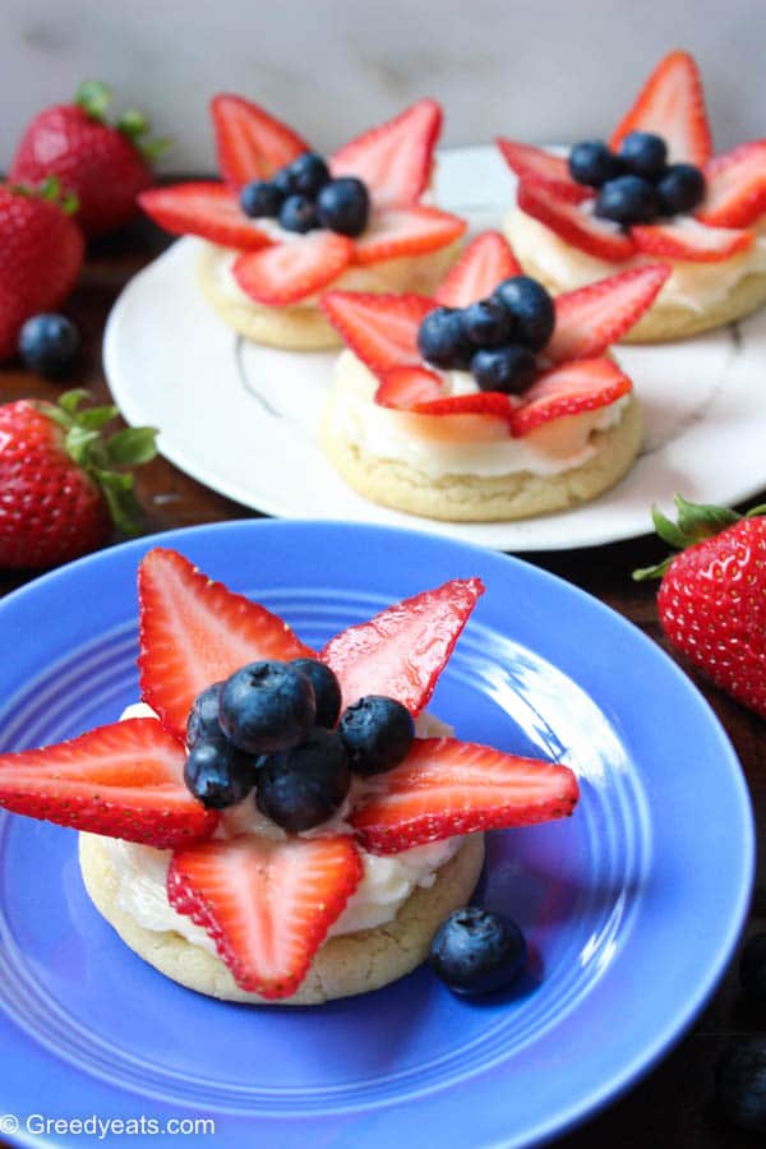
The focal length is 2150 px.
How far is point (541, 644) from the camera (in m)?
0.39
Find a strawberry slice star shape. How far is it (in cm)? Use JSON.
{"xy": [555, 361], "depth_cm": 47.0}
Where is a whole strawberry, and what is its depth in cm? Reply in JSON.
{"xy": [90, 157], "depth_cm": 57.9}
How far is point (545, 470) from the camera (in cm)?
46.0
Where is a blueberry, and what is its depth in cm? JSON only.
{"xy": [267, 707], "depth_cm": 33.4}
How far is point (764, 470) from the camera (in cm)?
46.7
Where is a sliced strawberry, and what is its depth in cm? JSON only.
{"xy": [460, 794], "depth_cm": 34.2}
